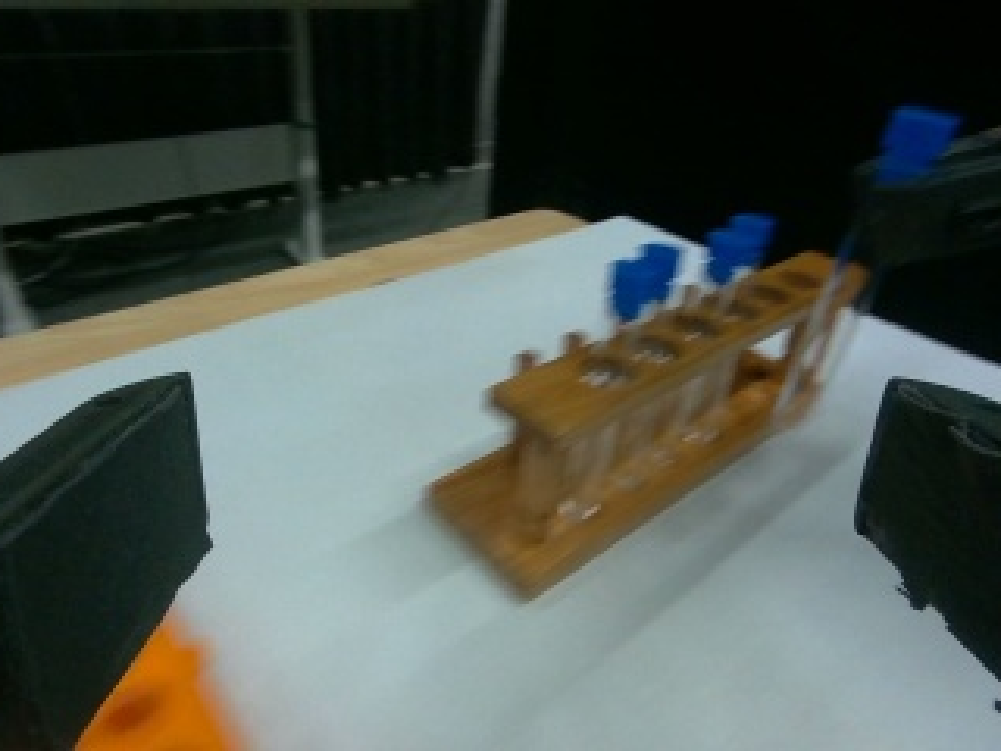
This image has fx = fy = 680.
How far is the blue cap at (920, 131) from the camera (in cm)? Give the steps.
Physical size: about 1.9 cm
Opposite edges: (913, 175), (924, 107)
Size in pixels = sqrt((924 - 913)^2 + (175 - 107)^2) = 69 px
Depth = focal length * physical size / size in pixels = 680 * 1.9 / 69 = 18.7 cm
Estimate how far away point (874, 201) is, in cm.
20.0
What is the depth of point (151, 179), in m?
1.635
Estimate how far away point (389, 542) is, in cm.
29.3
